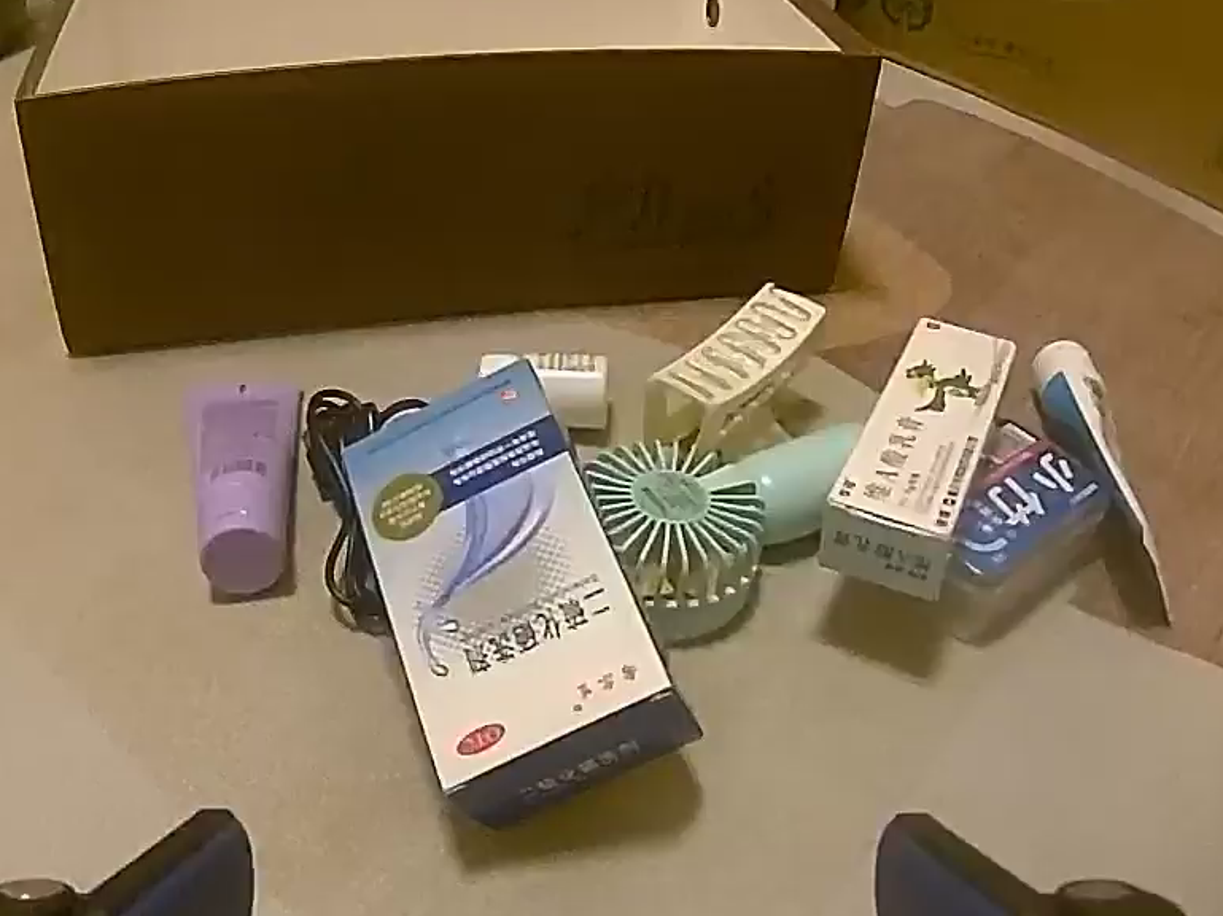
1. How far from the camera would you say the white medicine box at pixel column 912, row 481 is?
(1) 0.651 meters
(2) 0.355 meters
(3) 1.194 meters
2
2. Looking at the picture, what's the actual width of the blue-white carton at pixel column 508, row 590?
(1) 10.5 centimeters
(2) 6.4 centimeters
2
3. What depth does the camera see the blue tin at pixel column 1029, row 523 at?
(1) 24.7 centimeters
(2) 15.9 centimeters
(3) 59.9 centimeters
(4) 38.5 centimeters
4
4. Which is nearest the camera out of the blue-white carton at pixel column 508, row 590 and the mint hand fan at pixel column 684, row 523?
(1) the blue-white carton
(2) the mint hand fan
1
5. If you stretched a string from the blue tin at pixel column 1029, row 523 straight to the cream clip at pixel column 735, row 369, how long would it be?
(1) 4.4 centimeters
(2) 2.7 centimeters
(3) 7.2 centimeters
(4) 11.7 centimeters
4
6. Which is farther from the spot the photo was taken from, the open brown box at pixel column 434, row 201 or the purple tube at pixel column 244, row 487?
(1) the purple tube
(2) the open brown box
2
